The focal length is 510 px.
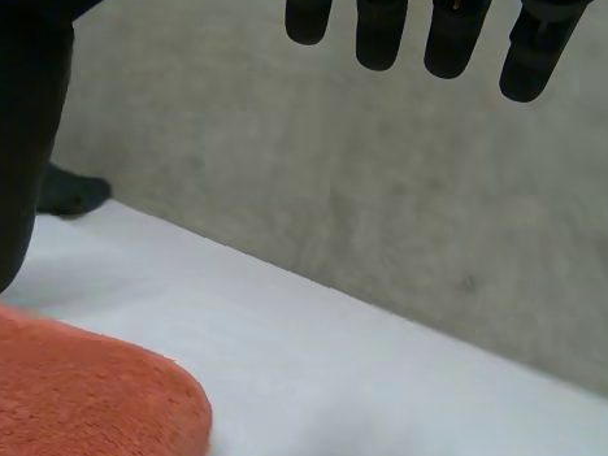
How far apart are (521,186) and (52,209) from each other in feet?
1.848

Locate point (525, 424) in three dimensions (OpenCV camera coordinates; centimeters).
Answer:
(19.2, 17.0, 44.1)

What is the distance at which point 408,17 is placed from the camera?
61.6cm

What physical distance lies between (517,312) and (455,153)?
0.196 metres

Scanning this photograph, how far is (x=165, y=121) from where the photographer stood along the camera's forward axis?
77.4 centimetres

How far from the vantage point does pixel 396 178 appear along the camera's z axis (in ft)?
2.088

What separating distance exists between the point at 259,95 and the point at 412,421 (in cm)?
47.8

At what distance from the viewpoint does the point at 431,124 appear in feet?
2.017

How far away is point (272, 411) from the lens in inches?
13.83

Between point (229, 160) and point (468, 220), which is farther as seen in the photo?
point (229, 160)

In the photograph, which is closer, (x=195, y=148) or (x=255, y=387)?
(x=255, y=387)

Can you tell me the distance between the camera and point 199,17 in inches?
28.84

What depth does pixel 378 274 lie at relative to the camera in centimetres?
65.5

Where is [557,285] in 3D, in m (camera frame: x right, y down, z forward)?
(0.280, 0.063, 0.571)

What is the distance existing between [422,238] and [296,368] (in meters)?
0.278

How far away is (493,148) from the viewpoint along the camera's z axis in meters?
0.589

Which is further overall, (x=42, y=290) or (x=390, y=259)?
(x=390, y=259)

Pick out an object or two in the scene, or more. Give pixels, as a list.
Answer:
- towel (16, 441)
